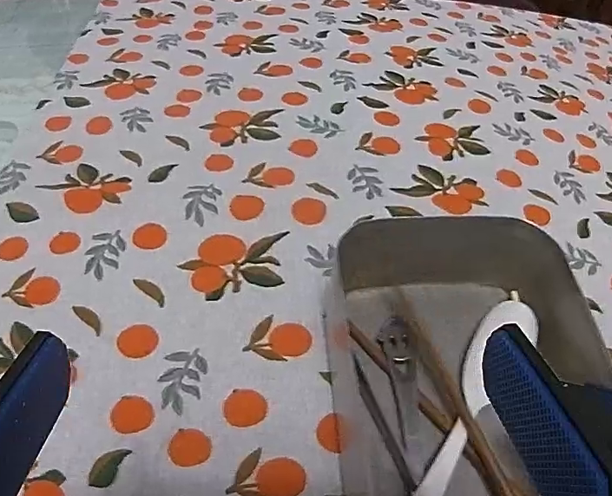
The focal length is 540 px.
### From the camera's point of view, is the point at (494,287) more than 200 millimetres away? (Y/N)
Y

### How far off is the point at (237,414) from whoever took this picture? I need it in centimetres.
24.2 centimetres

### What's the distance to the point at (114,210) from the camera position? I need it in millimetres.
322 millimetres

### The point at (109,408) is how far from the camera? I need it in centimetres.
23.6 centimetres

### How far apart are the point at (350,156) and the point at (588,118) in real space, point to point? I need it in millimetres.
259 millimetres

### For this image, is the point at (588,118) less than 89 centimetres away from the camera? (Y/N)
Y

